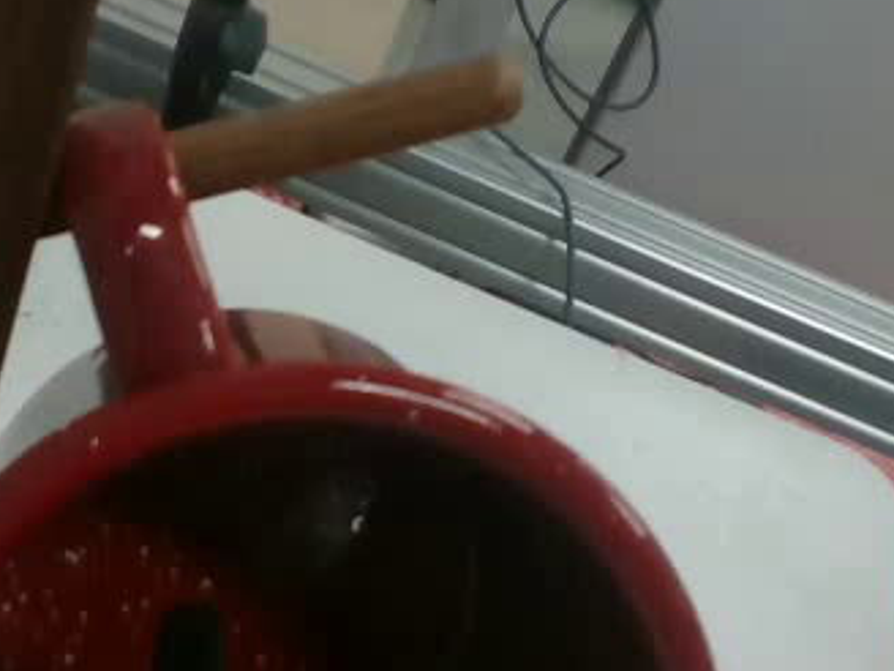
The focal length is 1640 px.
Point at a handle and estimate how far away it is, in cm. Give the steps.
Position in the image: (126, 200)
Edge pixels: (83, 262), (193, 230)
Size in pixels = √((193 − 83)² + (262 − 230)²) = 115 px
Real size ≈ 1.3 cm
Distance from the camera = focal length × real size / size in pixels = 1640 × 1.3 / 115 = 18.5 cm
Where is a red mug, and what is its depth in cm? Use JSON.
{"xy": [472, 661], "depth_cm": 25.8}
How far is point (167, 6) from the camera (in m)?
0.928
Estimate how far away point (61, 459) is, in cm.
16.8
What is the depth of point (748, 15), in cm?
102.3
